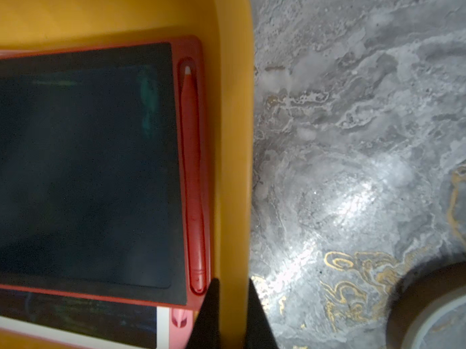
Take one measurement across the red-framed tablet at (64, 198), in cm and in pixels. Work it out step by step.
Physical span ≈ 13.7 cm
Endpoints: (62, 49), (66, 295)
Span in the image = √((66 − 62)² + (295 − 49)²) = 246 px
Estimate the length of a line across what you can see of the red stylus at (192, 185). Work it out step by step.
Physical span ≈ 11.3 cm
Endpoints: (187, 66), (198, 294)
Span in the image = √((198 − 187)² + (294 − 66)²) = 228 px
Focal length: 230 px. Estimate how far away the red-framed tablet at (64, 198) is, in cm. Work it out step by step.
Distance from the camera = focal length × physical span ÷ span in the image = 230 × 13.7 ÷ 246 = 12.8 cm
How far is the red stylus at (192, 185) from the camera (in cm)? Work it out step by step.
Distance from the camera = focal length × physical span ÷ span in the image = 230 × 11.3 ÷ 228 = 11.4 cm
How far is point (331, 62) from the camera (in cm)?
11.8
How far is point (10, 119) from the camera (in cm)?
12.8
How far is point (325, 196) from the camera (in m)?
0.128
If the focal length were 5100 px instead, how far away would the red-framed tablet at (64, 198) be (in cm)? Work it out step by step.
Distance from the camera = focal length × physical span ÷ span in the image = 5100 × 13.7 ÷ 246 = 284.0 cm
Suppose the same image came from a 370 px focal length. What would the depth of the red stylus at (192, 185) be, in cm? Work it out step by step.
Distance from the camera = focal length × physical span ÷ span in the image = 370 × 11.3 ÷ 228 = 18.3 cm
